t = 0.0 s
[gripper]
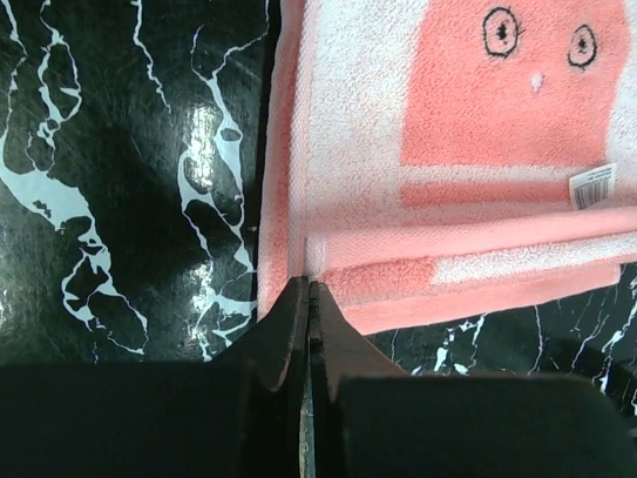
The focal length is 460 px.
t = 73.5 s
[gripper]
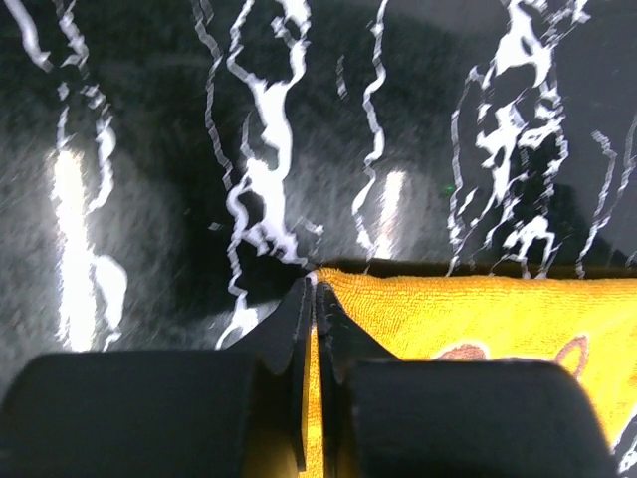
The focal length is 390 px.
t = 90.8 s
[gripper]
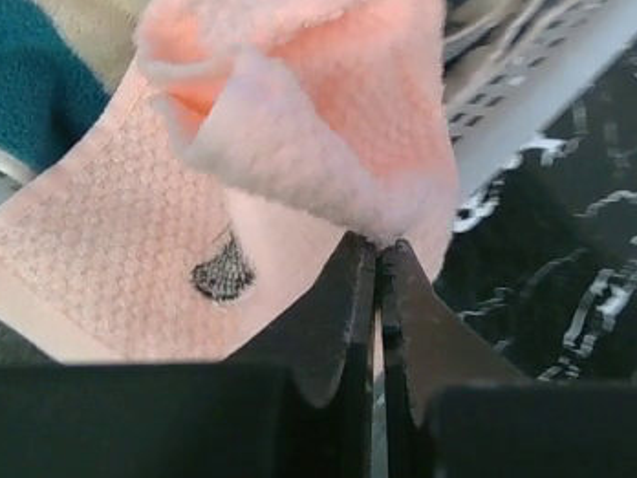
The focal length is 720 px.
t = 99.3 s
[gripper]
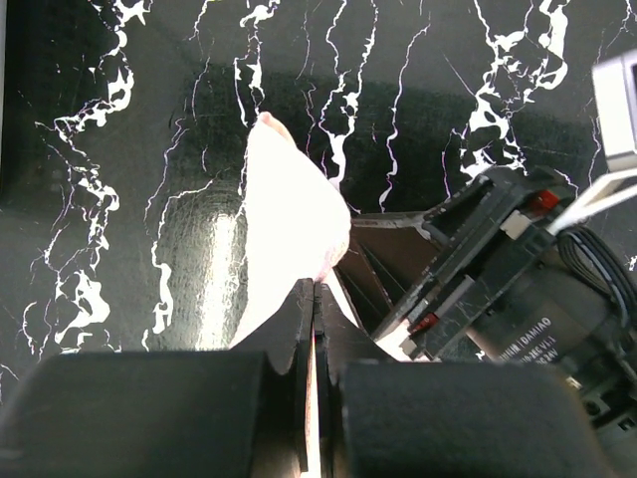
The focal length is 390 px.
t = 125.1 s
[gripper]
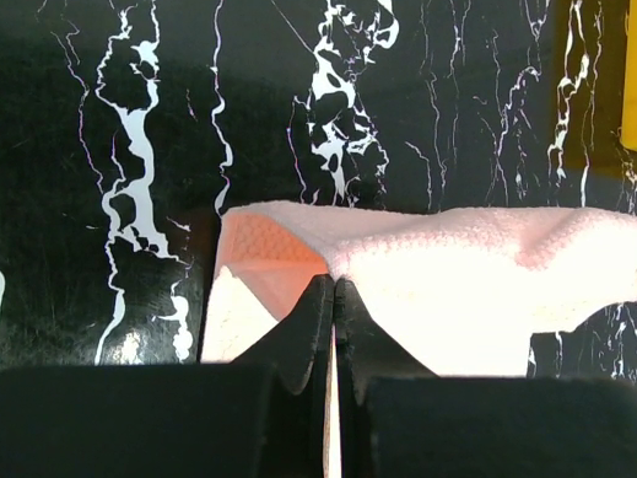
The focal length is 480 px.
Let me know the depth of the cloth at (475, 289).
7.1 inches
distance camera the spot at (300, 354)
3.4 inches
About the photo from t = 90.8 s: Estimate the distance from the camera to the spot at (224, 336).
8.4 inches
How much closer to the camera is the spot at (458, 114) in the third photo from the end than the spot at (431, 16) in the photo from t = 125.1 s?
1.7 inches
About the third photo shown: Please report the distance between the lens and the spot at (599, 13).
9.3 inches
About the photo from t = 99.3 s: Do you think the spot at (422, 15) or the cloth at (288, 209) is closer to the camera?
the cloth at (288, 209)
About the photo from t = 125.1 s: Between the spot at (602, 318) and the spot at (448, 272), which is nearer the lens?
the spot at (448, 272)
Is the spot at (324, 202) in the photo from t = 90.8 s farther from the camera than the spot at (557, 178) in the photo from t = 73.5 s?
no
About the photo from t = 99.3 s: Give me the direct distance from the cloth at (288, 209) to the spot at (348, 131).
4.2 inches
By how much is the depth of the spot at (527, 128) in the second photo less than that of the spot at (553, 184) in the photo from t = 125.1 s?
7.9 inches
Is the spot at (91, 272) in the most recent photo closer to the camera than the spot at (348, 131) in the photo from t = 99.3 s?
yes
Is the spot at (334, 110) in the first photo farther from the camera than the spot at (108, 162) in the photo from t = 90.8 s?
no
